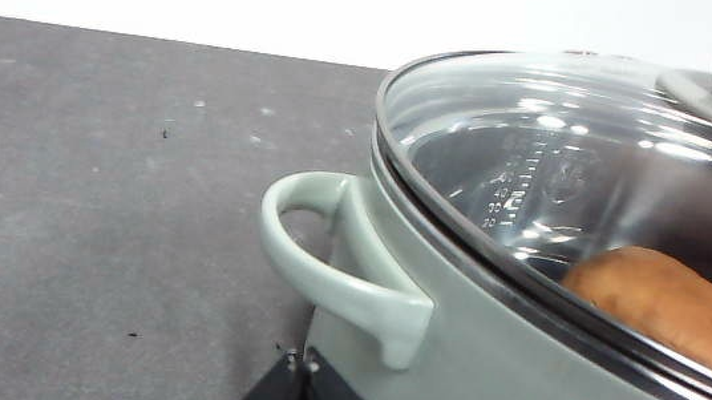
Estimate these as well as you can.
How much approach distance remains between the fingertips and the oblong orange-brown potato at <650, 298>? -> about 11.1 centimetres
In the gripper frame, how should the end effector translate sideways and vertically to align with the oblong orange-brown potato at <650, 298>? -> 14.3 centimetres to the right, 3.6 centimetres down
